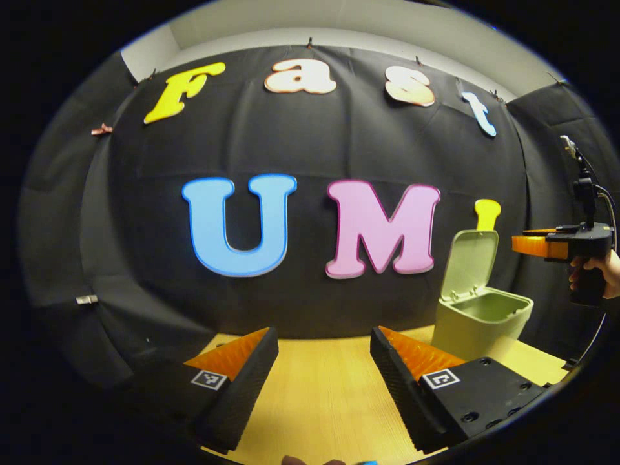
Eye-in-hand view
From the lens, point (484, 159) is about fifty-three centimetres away.
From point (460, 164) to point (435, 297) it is fifty-four centimetres.
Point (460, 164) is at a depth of fifty-three centimetres.
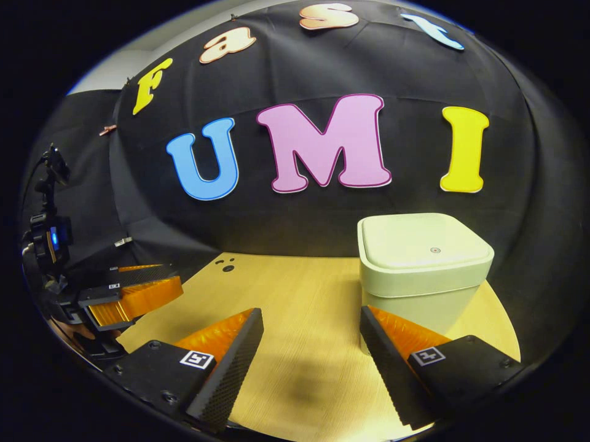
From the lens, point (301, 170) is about fifty-five centimetres away.
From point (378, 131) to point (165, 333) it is eighty-eight centimetres.
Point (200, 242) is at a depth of eighty-seven centimetres.
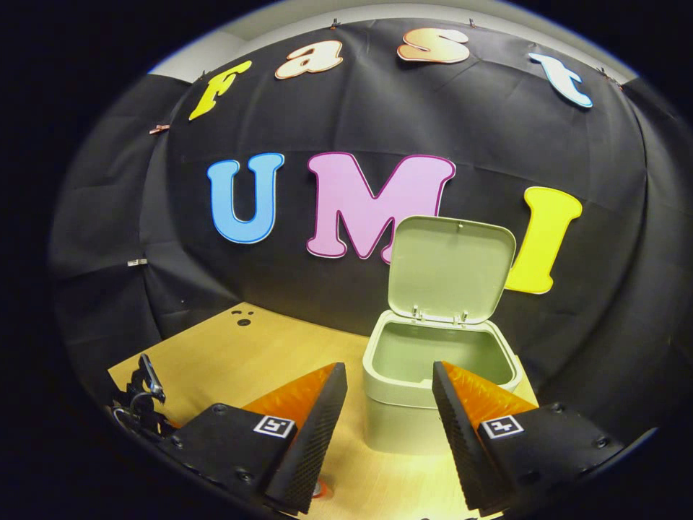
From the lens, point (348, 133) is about forty-eight centimetres away.
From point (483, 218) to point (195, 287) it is one hundred eight centimetres.
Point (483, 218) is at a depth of forty-three centimetres.
